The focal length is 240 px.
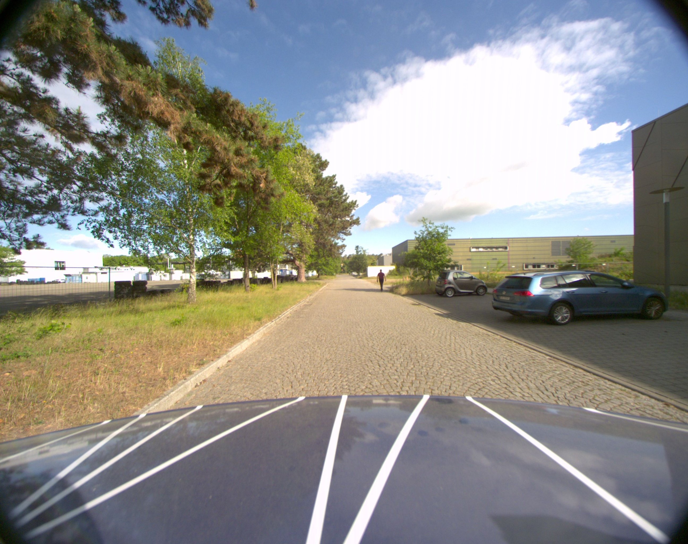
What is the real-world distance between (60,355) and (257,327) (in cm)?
372

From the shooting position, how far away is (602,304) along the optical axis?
655 cm

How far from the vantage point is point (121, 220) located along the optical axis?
27.0 feet

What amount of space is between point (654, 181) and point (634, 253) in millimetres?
4330

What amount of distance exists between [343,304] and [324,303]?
1.45m

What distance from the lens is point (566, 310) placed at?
6.48m

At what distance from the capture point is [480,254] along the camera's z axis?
69328 millimetres

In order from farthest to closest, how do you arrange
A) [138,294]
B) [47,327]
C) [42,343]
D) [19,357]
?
1. [138,294]
2. [47,327]
3. [42,343]
4. [19,357]

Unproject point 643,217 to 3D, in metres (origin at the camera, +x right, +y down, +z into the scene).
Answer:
(18.55, -3.56, 15.05)

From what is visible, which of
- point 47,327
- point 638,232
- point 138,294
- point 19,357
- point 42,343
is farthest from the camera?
point 638,232

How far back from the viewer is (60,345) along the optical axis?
4664 millimetres

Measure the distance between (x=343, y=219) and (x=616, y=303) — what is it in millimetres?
21165

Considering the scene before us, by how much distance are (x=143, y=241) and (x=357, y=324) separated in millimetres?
9554

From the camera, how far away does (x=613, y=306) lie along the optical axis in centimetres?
659

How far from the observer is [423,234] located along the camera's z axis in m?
18.6

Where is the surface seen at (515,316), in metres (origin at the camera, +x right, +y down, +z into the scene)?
(4.91, 1.20, 6.96)

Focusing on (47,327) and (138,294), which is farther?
(138,294)

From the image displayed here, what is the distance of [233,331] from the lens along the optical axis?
6.13m

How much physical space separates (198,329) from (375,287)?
827 inches

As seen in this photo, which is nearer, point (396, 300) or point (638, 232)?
point (396, 300)

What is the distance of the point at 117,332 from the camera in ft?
19.4

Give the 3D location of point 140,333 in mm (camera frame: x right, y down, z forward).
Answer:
(-4953, 1415, 5829)

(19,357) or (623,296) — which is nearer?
(19,357)
